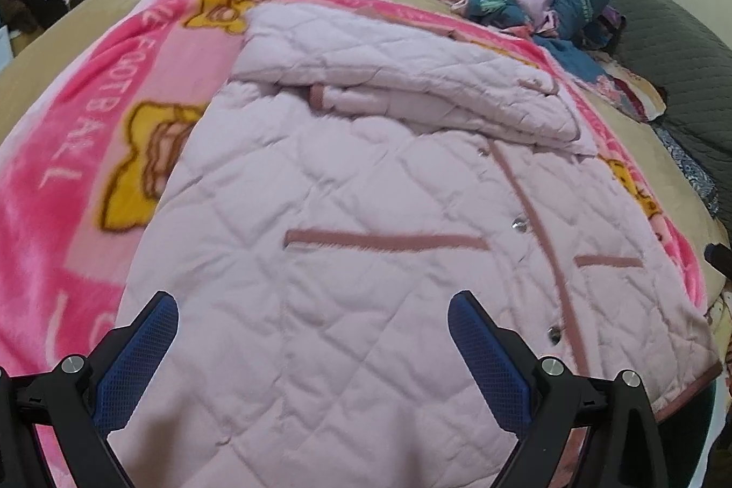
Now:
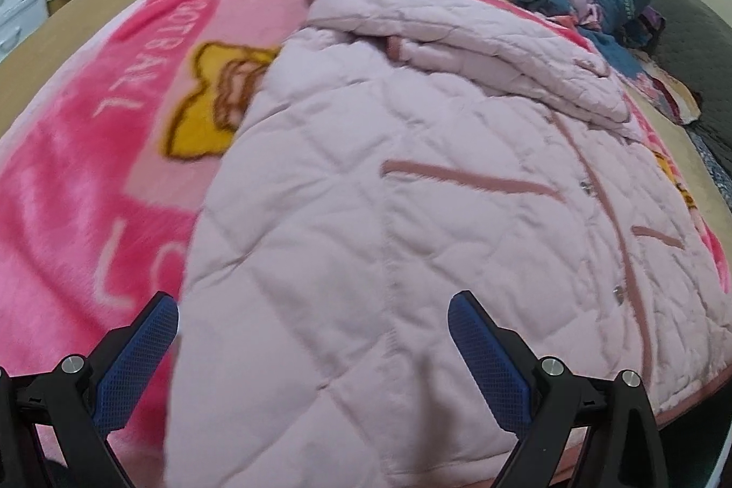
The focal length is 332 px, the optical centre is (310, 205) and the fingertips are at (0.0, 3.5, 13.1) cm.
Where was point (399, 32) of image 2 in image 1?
[322, 79]
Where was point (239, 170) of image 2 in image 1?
[153, 248]
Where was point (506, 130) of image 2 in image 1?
[429, 176]
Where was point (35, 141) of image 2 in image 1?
out of view
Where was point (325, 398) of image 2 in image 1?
[225, 452]
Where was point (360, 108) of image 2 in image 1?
[272, 173]
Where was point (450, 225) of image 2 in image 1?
[346, 295]
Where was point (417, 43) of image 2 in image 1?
[340, 89]
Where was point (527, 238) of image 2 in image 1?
[432, 298]
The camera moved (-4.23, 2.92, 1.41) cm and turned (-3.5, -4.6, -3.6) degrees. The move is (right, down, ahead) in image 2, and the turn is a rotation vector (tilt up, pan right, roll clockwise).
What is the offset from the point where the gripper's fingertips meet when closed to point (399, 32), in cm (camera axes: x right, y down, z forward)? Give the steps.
Match in image 1: (322, 79)
Lens distortion: too large to triangulate
Depth ≈ 27.9 cm
Right of the camera ≈ 8.5 cm
Down from the camera ≈ -16.6 cm
From the fingertips = (right, down, depth) − fingertips = (8.5, -16.6, 27.9) − (0.0, 3.5, 13.1) = (8.5, -20.1, 14.8) cm
Would closing now pinch that exact spot? no
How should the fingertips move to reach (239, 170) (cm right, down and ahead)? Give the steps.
Match in image 1: (153, 248)
Lens distortion: too large to triangulate
Depth ≈ 18.2 cm
Right of the camera = (x − centre x) × depth / focal length = (239 − 310) × 18.2 / 332 = -3.9 cm
Down from the camera = (y − centre y) × depth / focal length = (170 − 205) × 18.2 / 332 = -1.9 cm
From the fingertips = (right, down, depth) − fingertips = (-3.9, -1.9, 18.2) − (0.0, 3.5, 13.1) = (-3.9, -5.4, 5.1) cm
Would closing now pinch that exact spot? no
